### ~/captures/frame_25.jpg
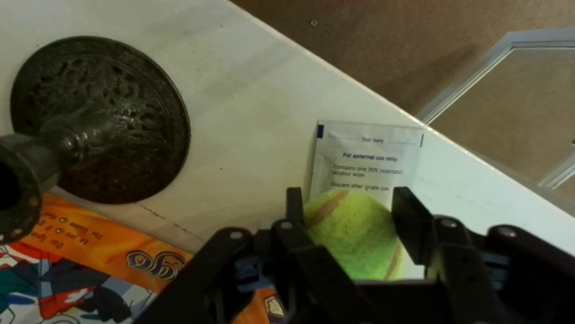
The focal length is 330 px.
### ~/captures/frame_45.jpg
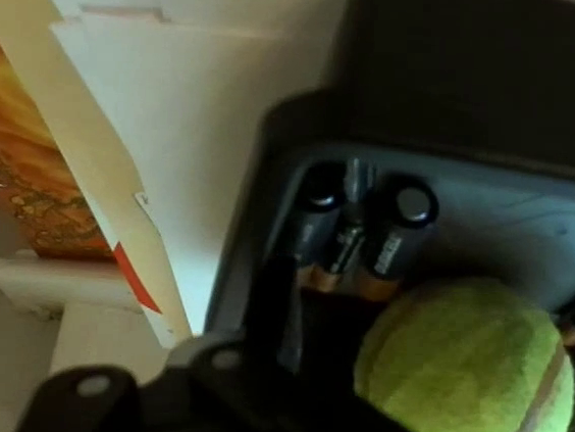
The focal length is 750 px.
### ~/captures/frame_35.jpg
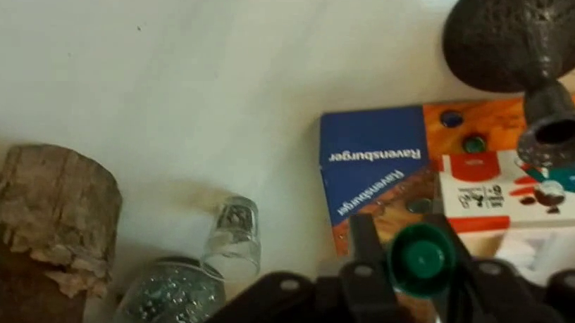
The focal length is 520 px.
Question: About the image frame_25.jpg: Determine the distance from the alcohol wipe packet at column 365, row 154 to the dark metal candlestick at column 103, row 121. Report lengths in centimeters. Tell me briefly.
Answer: Approximately 14.1 centimeters.

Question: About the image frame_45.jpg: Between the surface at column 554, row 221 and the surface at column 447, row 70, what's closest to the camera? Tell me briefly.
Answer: The surface at column 447, row 70, by the look of it.

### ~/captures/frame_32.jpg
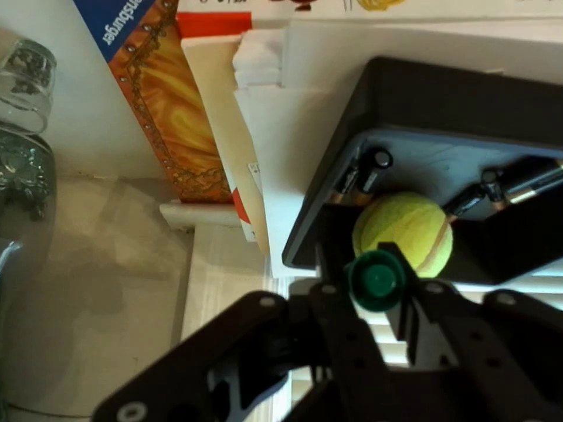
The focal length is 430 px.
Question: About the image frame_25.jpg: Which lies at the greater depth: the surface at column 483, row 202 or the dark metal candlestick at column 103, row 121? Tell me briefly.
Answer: The farther one is the surface at column 483, row 202.

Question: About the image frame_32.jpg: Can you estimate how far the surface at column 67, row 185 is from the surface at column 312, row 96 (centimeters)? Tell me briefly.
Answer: About 40.9 centimeters, straight-line.

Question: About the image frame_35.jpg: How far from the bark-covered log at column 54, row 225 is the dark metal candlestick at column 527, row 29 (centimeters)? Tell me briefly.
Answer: I get 33.9 centimeters.

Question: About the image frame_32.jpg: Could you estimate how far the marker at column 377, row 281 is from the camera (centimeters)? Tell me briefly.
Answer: That's 14.3 centimeters.

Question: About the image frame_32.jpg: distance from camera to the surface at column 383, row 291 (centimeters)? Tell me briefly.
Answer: The camera is 14.0 centimeters from the surface at column 383, row 291.

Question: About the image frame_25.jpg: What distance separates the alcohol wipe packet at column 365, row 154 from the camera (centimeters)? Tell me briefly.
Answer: I'd say 19.5 centimeters.

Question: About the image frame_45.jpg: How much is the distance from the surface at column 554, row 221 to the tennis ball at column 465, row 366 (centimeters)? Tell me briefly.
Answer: About 4.5 centimeters apart.

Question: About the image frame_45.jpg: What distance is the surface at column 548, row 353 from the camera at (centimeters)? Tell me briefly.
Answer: The camera is 20.0 centimeters from the surface at column 548, row 353.

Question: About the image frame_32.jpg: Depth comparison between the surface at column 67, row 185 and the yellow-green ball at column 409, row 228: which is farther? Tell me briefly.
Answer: Looks like the surface at column 67, row 185.

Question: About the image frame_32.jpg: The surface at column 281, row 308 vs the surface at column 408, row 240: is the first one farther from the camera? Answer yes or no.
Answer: no

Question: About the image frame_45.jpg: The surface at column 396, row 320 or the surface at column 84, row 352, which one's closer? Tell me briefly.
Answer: The closer one is the surface at column 396, row 320.

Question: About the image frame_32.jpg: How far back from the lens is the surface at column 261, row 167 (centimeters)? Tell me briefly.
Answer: I'd say 27.4 centimeters.

